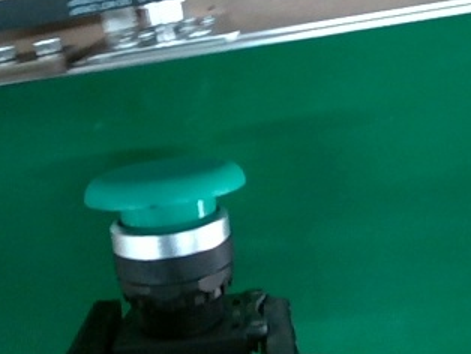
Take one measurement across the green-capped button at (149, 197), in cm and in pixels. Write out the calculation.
Physical size: about 3.9 cm
Endpoints: (91, 207), (243, 183)
Size in pixels = sqrt((243 - 91)^2 + (207 - 183)^2) = 154 px
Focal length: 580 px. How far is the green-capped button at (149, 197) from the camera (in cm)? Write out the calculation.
Distance = focal length * physical size / size in pixels = 580 * 3.9 / 154 = 14.7 cm
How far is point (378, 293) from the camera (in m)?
0.210
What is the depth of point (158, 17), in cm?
21.2
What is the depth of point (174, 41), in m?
0.191
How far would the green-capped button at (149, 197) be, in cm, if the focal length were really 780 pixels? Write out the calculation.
Distance = focal length * physical size / size in pixels = 780 * 3.9 / 154 = 19.8 cm
